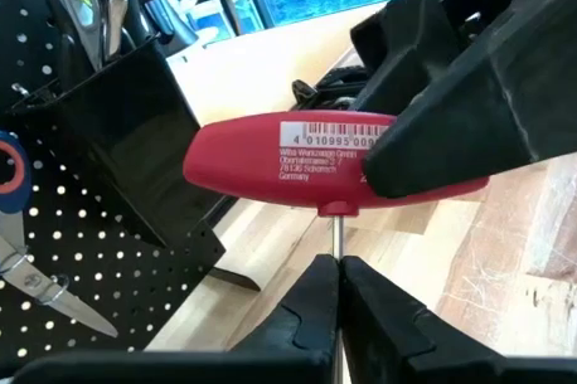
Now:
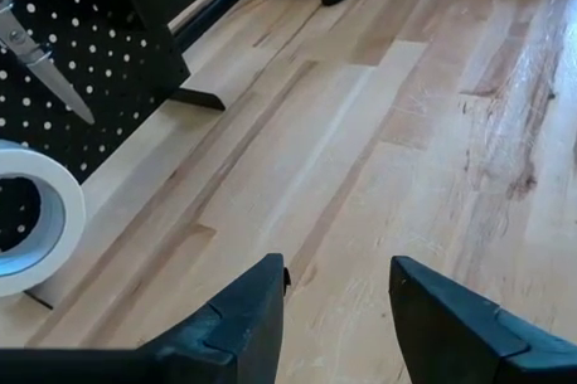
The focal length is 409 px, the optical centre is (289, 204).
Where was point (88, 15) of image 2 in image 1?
[113, 226]
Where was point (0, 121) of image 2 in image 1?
[22, 349]
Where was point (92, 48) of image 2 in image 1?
[120, 254]
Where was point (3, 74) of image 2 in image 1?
[26, 305]
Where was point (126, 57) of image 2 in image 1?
[155, 253]
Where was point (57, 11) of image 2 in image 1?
[83, 231]
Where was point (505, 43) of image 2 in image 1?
[575, 201]
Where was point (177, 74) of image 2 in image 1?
[211, 255]
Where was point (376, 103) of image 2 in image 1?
[424, 288]
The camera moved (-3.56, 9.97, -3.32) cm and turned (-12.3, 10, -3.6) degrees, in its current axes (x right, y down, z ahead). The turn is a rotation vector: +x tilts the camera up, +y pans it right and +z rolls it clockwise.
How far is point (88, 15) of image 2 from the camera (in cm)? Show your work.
Same point in image 1: (113, 226)
Lens distortion: small
Without the rotation = (113, 226) rotated by (12.3, -10, 3.6) degrees = (18, 120)
Disparity in y = 120 − 15 = 105 px
Pixels from centre = 120 − 204 = -84 px
Depth = (focal length × move down − pixels from centre × move ahead) / disparity = (409 × 9.97 − (-84) × (-3.32)) / 105 = (4077.73 − 278.88) / 105 = 3798.85 / 105 = 36.2 cm
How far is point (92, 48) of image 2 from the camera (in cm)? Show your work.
Same point in image 1: (120, 254)
Lens distortion: small
Without the rotation = (120, 254) rotated by (12.3, -10, 3.6) degrees = (29, 152)
Disparity in y = 152 − 48 = 104 px
Pixels from centre = 152 − 204 = -52 px
Depth = (focal length × move down − pixels from centre × move ahead) / disparity = (409 × 9.97 − (-52) × (-3.32)) / 104 = (4077.73 − 172.64) / 104 = 3905.09 / 104 = 37.5 cm
